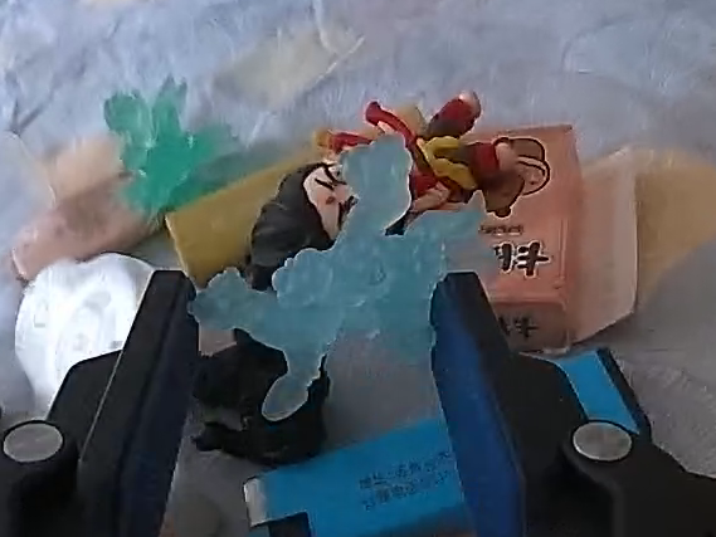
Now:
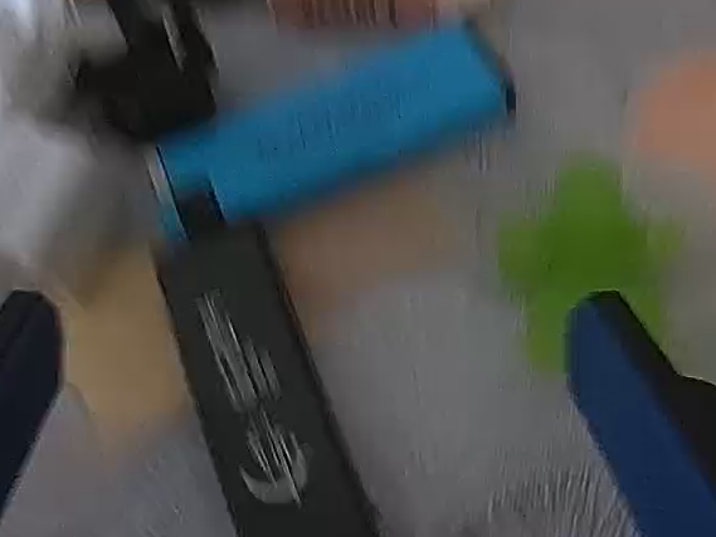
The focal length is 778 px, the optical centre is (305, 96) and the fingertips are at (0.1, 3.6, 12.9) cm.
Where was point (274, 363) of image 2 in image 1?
out of view
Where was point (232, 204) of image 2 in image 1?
out of view
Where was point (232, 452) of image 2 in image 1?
out of view
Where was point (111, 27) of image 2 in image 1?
[223, 329]
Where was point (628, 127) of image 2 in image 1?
out of view
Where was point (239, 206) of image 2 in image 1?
out of view
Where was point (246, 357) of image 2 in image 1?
out of view
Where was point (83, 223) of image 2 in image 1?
out of view
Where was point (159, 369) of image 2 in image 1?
out of view
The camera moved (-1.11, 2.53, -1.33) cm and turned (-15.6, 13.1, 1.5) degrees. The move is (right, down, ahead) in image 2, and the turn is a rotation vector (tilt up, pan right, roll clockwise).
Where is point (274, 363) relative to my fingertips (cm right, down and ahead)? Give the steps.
Match in image 1: out of view, so can't triangulate
Depth by eye ≈ 14.0 cm
Right of the camera ≈ -0.6 cm
Down from the camera ≈ 5.0 cm
From the fingertips = (right, down, depth) − fingertips = (-0.6, 5.0, 14.0) − (0.1, 3.6, 12.9) = (-0.7, 1.4, 1.1) cm
Between the fingers? maybe
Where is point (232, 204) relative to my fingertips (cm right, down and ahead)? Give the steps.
Match in image 1: out of view, so can't triangulate
Depth by eye ≈ 16.2 cm
Right of the camera = (x − centre x) × depth ÷ focal length = (232 − 305) × 16.2 ÷ 778 = -1.5 cm
Down from the camera = (y − centre y) × depth ÷ focal length = (204 − 96) × 16.2 ÷ 778 = 2.2 cm
From the fingertips = (right, down, depth) − fingertips = (-1.5, 2.2, 16.2) − (0.1, 3.6, 12.9) = (-1.6, -1.4, 3.3) cm
Between the fingers? no
